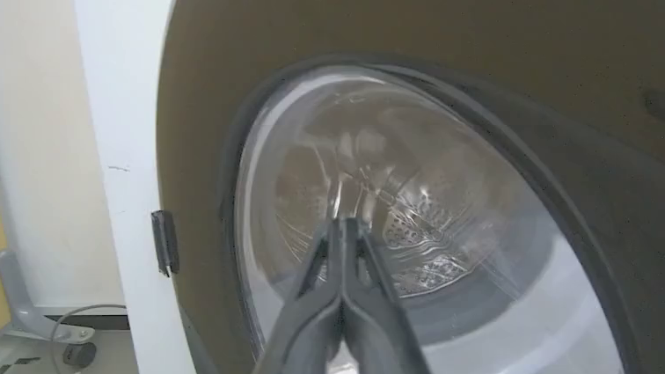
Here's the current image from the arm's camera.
<question>Camera distance of point (38, 198)? Answer in a sentence.</question>
<answer>Point (38, 198) appears at a camera distance of 37.7 in.</answer>
<question>Work out how far point (150, 87) is from the camera's viewpoint. Answer in a sentence.</question>
<answer>From where the picture was taken, point (150, 87) is about 15.5 in away.</answer>
<question>distance camera point (128, 224)
Answer in a sentence.</question>
<answer>The estimated depth of point (128, 224) from the camera is 16.8 in.</answer>
<question>I'd like the distance from the camera to point (90, 29). Answer in a sentence.</question>
<answer>The distance from the camera to point (90, 29) is 15.0 in.</answer>
<question>distance point (99, 270) and point (90, 29)
Answer in a sentence.</question>
<answer>The vector from point (99, 270) to point (90, 29) has a length of 31.1 in.</answer>
